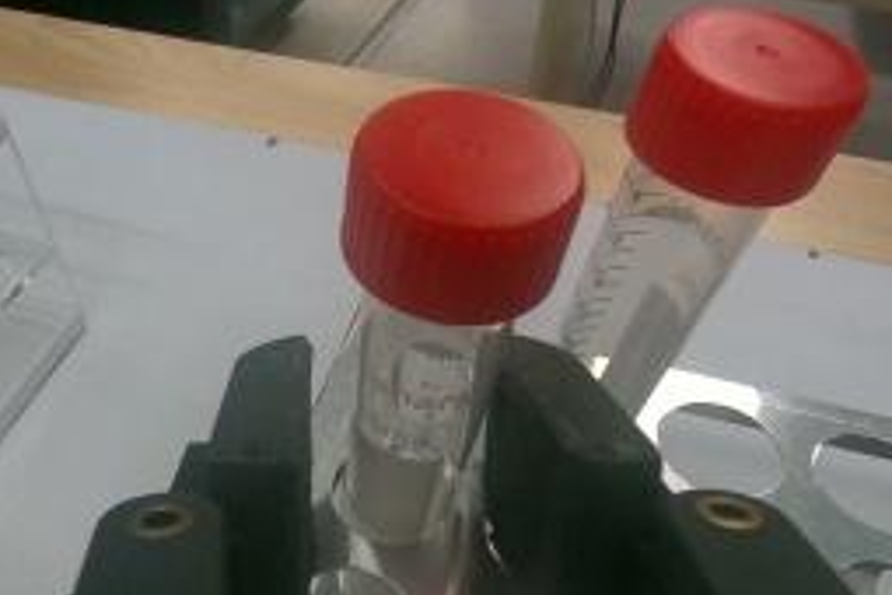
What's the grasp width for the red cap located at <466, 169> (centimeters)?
Best guess: 1.8 cm.
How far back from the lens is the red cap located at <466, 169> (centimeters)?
5.7 cm, roughly.
